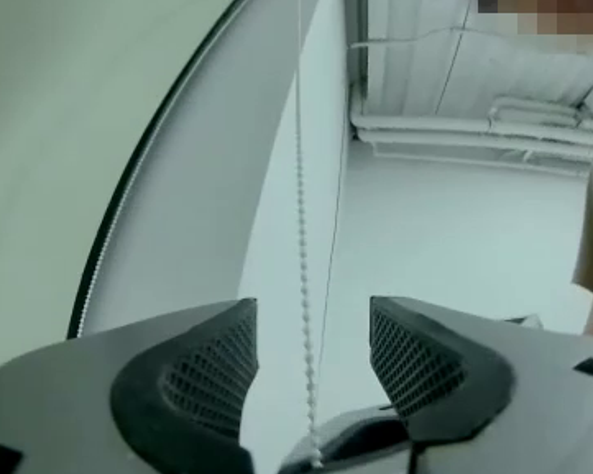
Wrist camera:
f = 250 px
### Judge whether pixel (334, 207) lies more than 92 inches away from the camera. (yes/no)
No

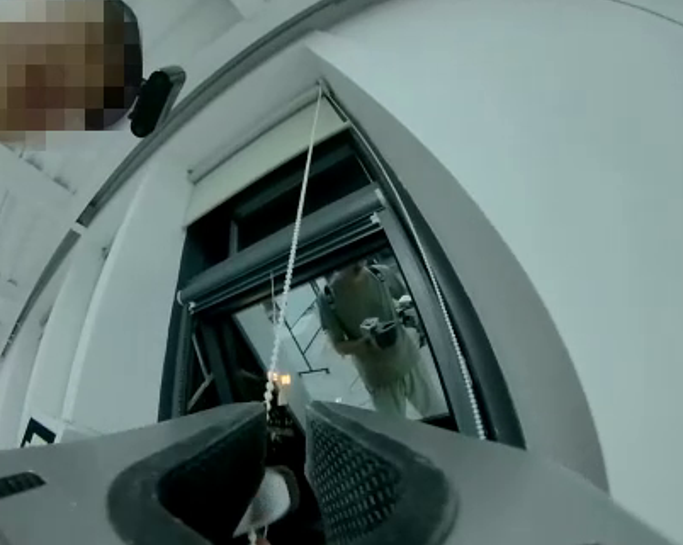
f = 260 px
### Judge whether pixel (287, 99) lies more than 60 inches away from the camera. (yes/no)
No

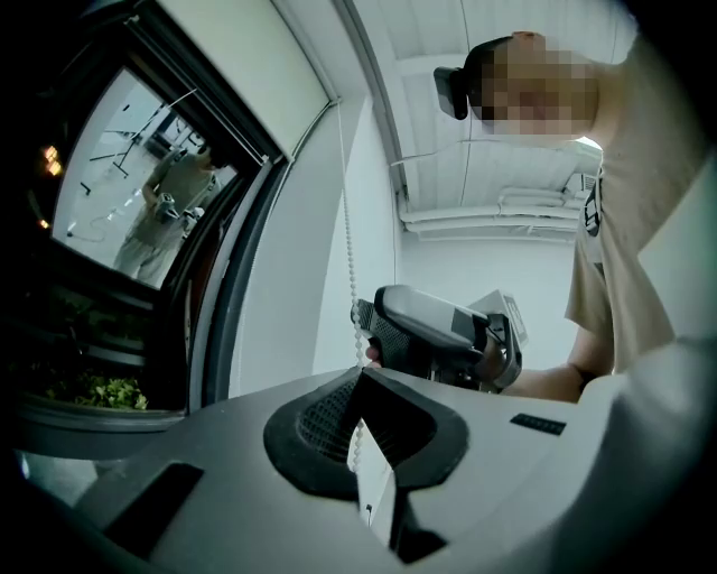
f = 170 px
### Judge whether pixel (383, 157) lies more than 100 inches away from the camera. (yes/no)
No

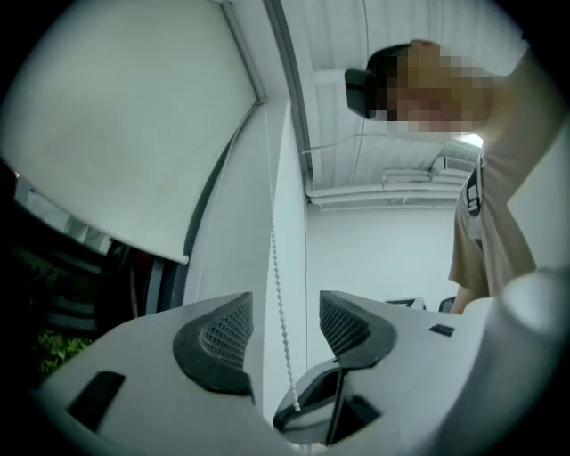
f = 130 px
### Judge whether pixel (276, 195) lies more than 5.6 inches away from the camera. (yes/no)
Yes

